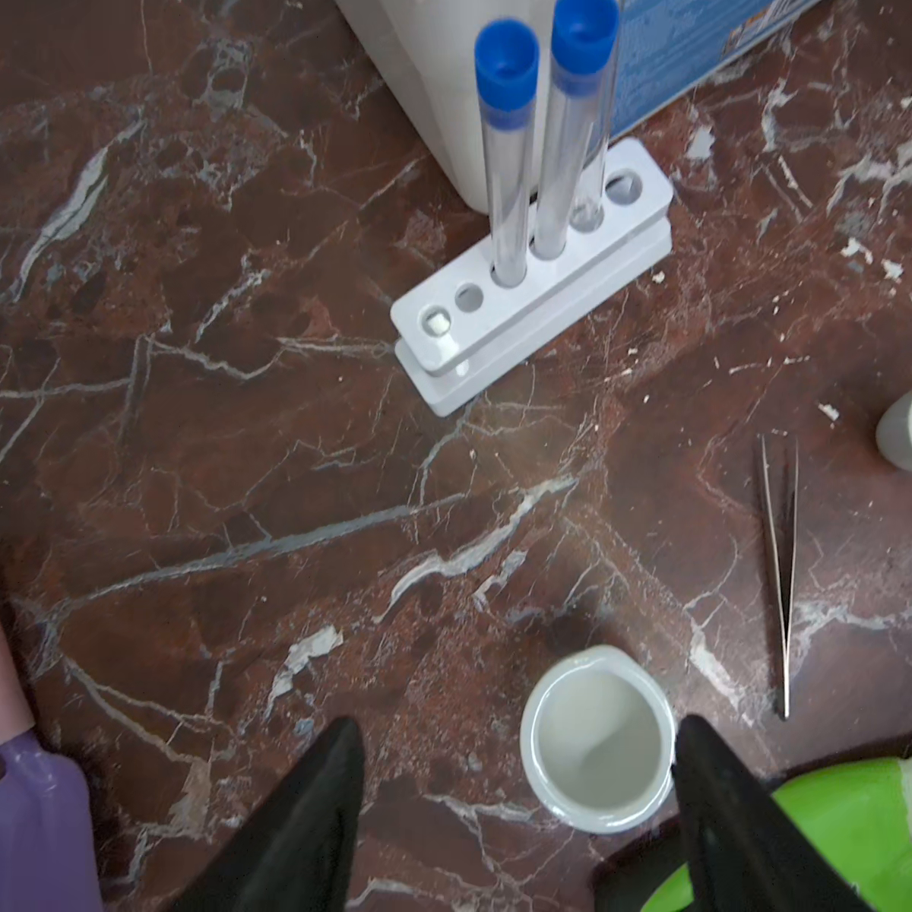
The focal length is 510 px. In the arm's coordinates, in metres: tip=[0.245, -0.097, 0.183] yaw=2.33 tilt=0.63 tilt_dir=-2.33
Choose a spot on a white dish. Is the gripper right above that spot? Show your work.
White dish: pixel (597, 738)
Going straight down, the gripper lands at: (529, 615)
Offset right in the picture ~ 0.033 m
Offset up in the picture ~ -0.056 m
Picture right, in the arm's axes = (cos(yaw), sin(yaw)) = (cos(2.33), sin(2.33)) = (-0.688, 0.725)
Picture up, in the arm's axes = (-sin(yaw), cos(yaw)) = (-0.725, -0.688)
Move = offset right * picture right + offset up * picture up = 0.033 * (-0.688, 0.725) + (-0.056) * (-0.725, -0.688) = (0.018, 0.062) m
Goal = tip + move = (0.245, -0.097) + (0.018, 0.062) = (0.263, -0.035) m
Length of the move = sqrt(0.018**2 + 0.062**2) = 0.065 m
Lined up (within 0.02 m)? 0.065 >= 0.02, so no
